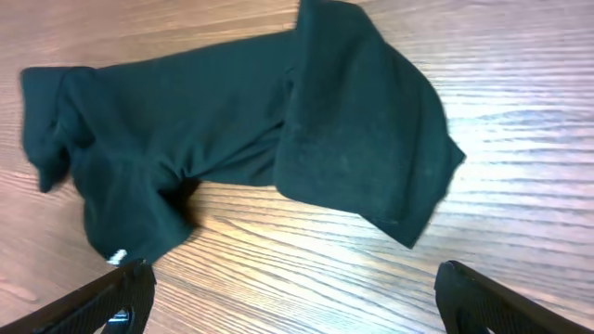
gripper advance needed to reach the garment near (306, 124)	6 inches
